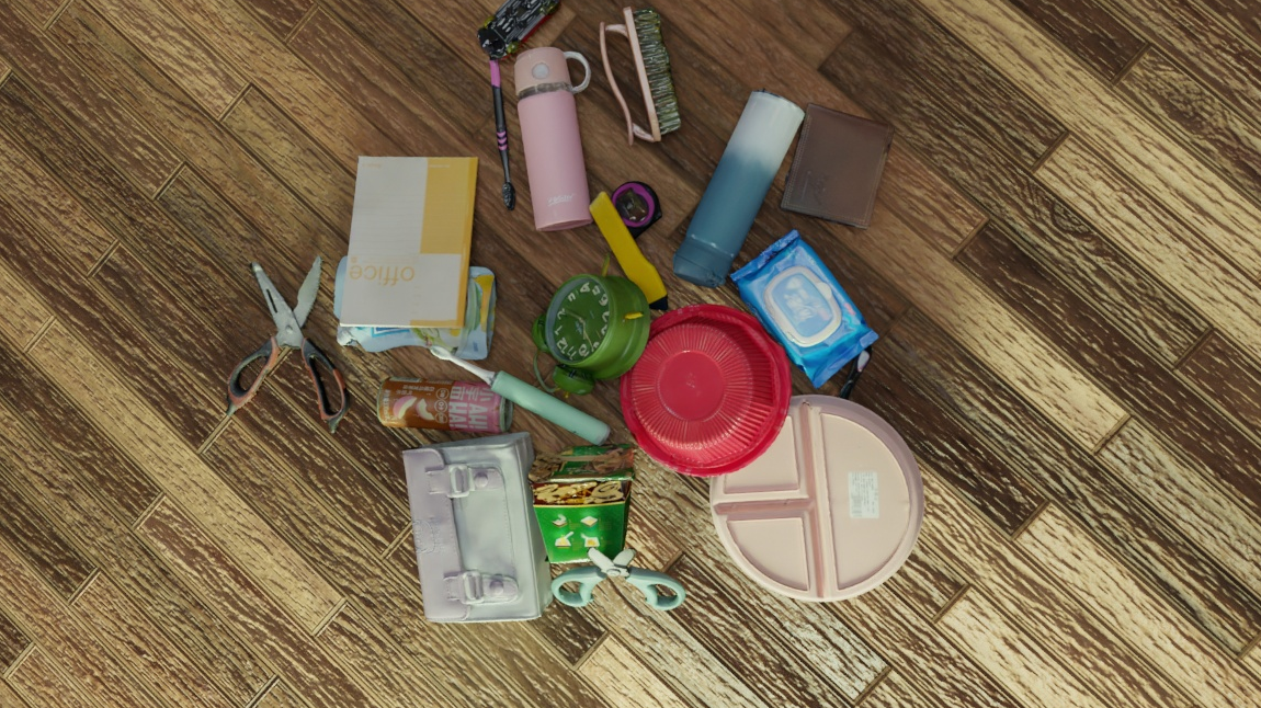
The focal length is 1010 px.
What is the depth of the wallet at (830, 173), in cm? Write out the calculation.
Edges: (850, 114), (823, 219)
Physical size parallel to the image plane ≈ 11.9 cm
Size in the image = √((850 - 823)² + (219 - 114)²) = 108 px
Depth = focal length × physical size / size in the image = 1010 × 11.9 / 108 = 111.3 cm
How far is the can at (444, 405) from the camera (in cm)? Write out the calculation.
Edges: (377, 401), (512, 410)
Physical size parallel to the image plane ≈ 15.4 cm
Size in the image = √((512 - 377)² + (410 - 401)²) = 135 px
Depth = focal length × physical size / size in the image = 1010 × 15.4 / 135 = 115.2 cm
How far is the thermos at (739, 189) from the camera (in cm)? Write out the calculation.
Edges: (783, 97), (693, 284)
Physical size parallel to the image plane ≈ 22.7 cm
Size in the image = √((783 - 693)² + (284 - 97)²) = 208 px
Depth = focal length × physical size / size in the image = 1010 × 22.7 / 208 = 110.2 cm
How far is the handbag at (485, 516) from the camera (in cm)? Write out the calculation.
Edges: (467, 440), (490, 622)
Physical size parallel to the image plane ≈ 20.4 cm
Size in the image = √((490 - 467)² + (622 - 440)²) = 183 px
Depth = focal length × physical size / size in the image = 1010 × 20.4 / 183 = 112.6 cm
